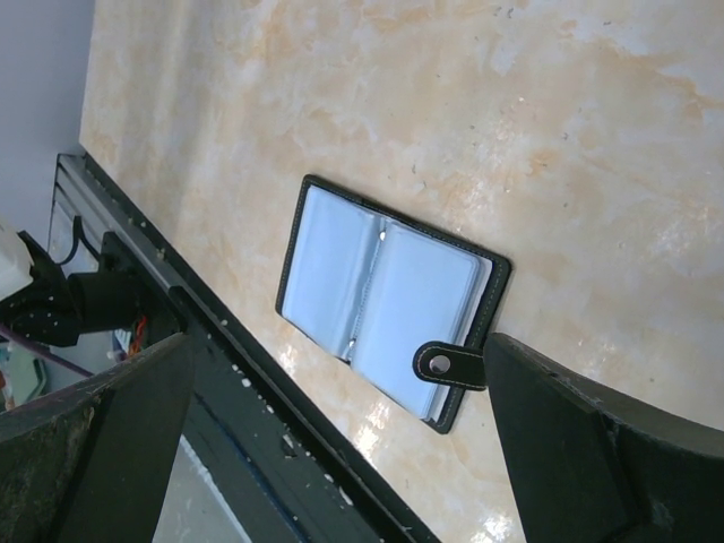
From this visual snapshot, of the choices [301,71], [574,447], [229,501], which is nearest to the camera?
[574,447]

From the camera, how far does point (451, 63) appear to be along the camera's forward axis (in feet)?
0.839

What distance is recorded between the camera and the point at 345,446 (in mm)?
330

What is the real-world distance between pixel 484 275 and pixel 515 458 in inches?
5.10

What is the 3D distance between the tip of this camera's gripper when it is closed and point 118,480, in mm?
70

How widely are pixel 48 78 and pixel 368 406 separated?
61.6cm

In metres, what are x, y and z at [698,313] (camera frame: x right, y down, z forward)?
(0.130, 0.016, 0.190)

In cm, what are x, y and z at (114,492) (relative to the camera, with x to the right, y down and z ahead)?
(-4.9, 4.4, 9.5)

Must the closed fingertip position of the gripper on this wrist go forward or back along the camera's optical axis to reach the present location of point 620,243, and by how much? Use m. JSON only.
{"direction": "forward", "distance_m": 0.058}

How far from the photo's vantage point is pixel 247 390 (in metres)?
0.399

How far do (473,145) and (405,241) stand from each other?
62mm

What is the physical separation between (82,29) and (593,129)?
0.660 metres

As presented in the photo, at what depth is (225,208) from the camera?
16.01 inches

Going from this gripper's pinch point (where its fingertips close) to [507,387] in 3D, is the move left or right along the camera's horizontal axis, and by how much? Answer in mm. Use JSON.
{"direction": "right", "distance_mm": 45}

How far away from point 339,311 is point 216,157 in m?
0.191

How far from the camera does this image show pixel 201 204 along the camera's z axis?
1.413 feet

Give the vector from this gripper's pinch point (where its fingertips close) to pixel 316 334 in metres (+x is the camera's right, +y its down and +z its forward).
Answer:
(-0.024, 0.020, 0.179)

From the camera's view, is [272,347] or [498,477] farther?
[272,347]

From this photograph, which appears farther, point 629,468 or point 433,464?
point 433,464

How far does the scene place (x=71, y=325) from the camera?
0.451m

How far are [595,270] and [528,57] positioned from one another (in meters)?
0.103

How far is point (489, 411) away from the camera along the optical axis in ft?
0.829

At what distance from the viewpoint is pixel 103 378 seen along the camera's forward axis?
0.101 metres

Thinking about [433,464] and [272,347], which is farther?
[272,347]

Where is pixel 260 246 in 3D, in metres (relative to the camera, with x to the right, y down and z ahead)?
(-0.078, -0.020, 0.376)

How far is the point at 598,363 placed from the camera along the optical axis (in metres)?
0.215

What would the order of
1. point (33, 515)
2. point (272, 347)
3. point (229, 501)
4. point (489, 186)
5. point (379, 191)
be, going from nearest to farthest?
point (33, 515) < point (489, 186) < point (379, 191) < point (272, 347) < point (229, 501)
